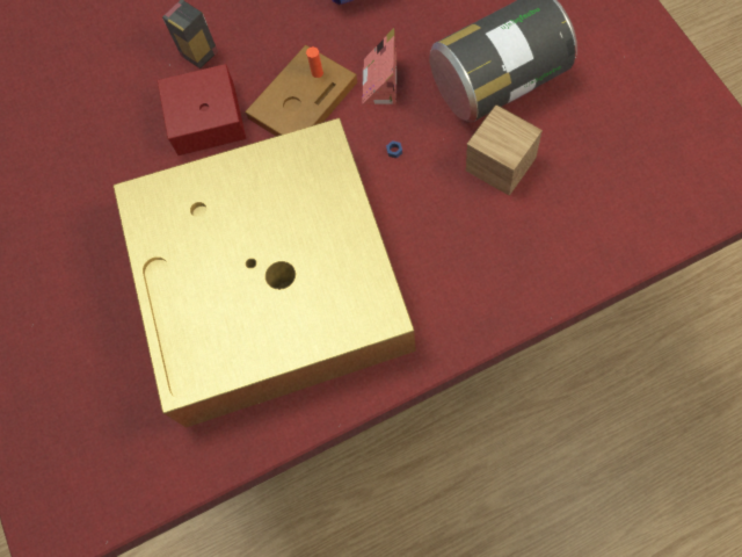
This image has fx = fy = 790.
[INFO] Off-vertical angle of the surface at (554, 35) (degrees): 53°
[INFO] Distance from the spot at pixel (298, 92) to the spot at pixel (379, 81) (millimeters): 75 mm
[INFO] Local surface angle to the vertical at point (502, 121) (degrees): 90°
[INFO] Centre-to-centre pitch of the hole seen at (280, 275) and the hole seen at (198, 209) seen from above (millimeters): 89 mm
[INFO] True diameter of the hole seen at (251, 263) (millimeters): 9 mm
